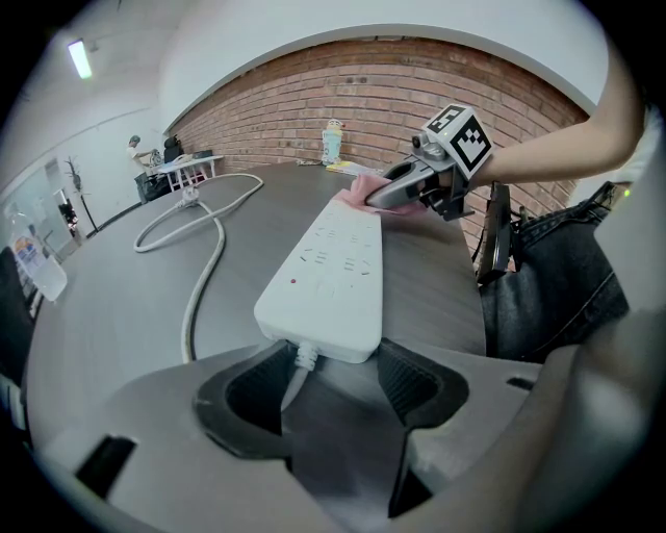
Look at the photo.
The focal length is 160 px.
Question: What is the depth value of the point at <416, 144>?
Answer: 18.3 centimeters

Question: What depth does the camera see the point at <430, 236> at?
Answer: 26.2 centimeters

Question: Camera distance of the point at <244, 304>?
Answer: 12.6 centimeters

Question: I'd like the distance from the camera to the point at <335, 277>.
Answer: 11.2 centimeters

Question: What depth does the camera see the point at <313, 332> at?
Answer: 8.7 centimeters

